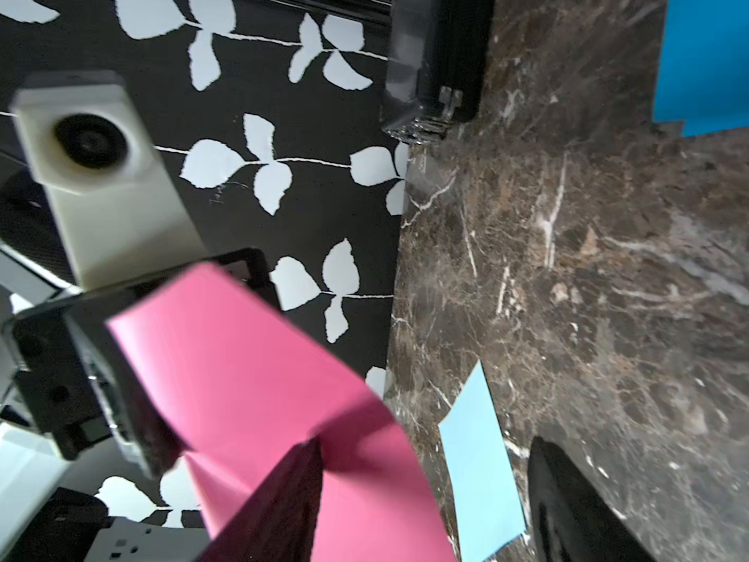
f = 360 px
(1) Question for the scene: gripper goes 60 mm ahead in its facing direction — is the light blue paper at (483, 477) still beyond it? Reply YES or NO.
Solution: YES
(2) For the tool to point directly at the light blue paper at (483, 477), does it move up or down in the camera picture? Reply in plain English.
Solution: Down in the wrist-cam view.
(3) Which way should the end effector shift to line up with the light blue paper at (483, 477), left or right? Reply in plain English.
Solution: Right, that's it.
